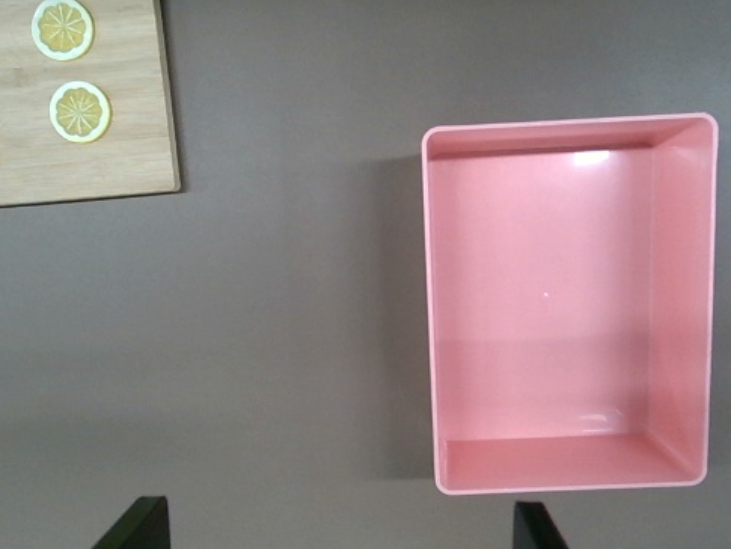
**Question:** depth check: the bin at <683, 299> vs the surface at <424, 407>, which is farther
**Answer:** The surface at <424, 407>.

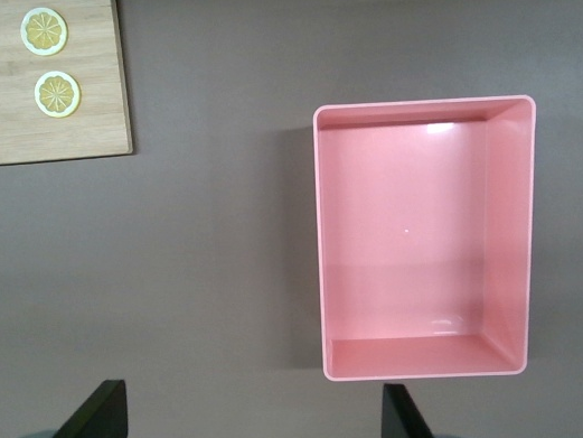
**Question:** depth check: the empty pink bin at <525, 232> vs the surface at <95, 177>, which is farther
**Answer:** The surface at <95, 177>.

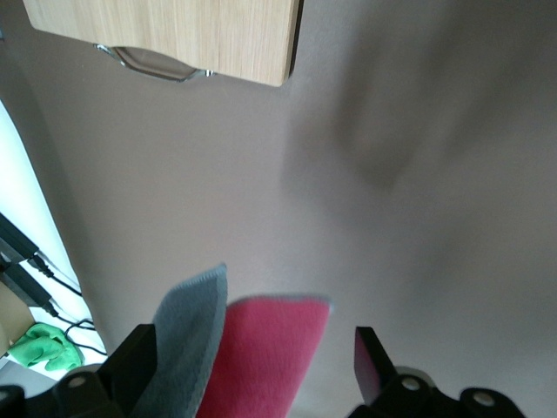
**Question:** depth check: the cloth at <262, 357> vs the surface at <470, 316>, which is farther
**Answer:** The surface at <470, 316>.

